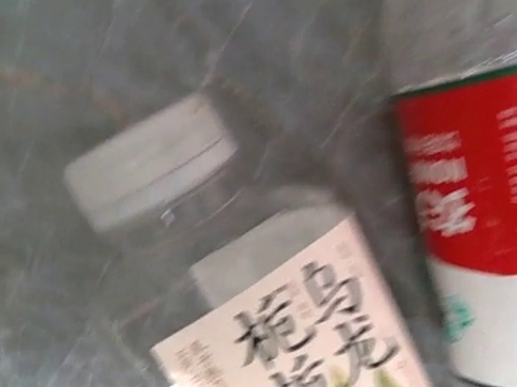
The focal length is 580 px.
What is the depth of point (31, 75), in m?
0.154
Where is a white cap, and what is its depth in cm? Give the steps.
Location: (168, 154)
Edge pixels: (128, 127), (171, 200)
Size in the image = sqrt((171 - 128)^2 + (200 - 127)^2) = 85 px
True size ≈ 1.9 cm
Depth = focal length * true size / size in the image = 580 * 1.9 / 85 = 13.0 cm
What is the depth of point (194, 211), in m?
0.174
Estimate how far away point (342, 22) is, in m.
0.181
